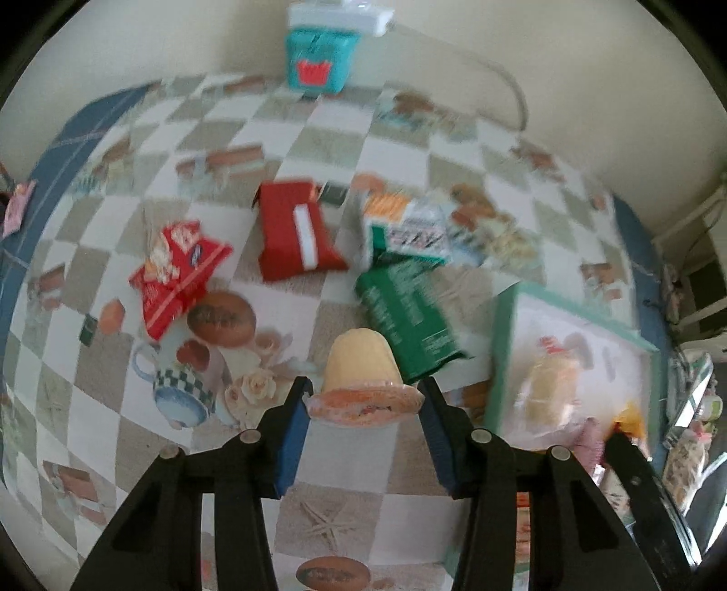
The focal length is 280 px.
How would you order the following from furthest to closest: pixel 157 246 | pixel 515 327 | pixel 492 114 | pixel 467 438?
pixel 492 114
pixel 515 327
pixel 157 246
pixel 467 438

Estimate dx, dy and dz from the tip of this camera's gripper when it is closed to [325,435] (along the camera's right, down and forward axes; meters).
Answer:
(-0.023, 0.044, 0.033)

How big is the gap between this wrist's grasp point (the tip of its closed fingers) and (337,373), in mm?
31

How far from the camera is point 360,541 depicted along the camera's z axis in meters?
0.143

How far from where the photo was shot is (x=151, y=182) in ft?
0.648

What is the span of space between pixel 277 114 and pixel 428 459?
35.9 cm

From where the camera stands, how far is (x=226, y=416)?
15.7 centimetres

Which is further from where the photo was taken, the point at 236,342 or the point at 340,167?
the point at 340,167

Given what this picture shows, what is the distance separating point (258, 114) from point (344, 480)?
1.177 ft

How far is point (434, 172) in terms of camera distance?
0.809ft

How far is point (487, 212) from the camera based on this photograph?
0.795 ft

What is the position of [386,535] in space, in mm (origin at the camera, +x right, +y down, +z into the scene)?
(17, 155, 147)

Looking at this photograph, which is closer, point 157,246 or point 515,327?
point 157,246

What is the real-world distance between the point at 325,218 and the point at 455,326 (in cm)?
13.0

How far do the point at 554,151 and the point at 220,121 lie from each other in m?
0.481

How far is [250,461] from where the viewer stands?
6.4 cm

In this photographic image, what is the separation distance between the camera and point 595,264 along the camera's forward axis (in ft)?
0.844

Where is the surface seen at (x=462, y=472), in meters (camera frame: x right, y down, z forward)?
(0.027, 0.043, 0.062)

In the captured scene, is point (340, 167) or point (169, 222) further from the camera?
point (340, 167)

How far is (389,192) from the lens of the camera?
22.8 centimetres

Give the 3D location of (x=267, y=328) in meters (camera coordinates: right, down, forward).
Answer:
(-0.063, 0.011, 0.179)

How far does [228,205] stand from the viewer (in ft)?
0.660

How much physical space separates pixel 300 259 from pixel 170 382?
0.126 metres

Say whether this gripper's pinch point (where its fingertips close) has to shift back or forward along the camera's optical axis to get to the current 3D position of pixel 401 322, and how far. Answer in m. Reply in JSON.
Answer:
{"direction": "forward", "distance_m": 0.038}

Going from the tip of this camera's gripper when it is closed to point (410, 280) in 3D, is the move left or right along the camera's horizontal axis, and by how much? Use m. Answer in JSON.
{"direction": "right", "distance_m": 0.031}

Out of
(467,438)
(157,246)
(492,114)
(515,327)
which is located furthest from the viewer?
(492,114)

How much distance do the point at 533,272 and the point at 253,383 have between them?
0.257m
